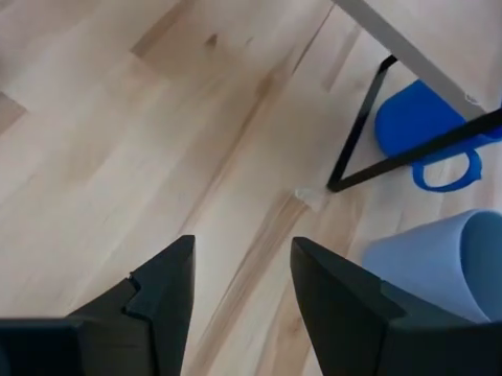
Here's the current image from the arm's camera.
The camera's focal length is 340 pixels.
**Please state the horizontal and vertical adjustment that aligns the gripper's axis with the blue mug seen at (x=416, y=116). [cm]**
17.2 to the right and 1.5 up

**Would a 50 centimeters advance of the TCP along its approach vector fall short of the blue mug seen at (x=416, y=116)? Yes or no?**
no

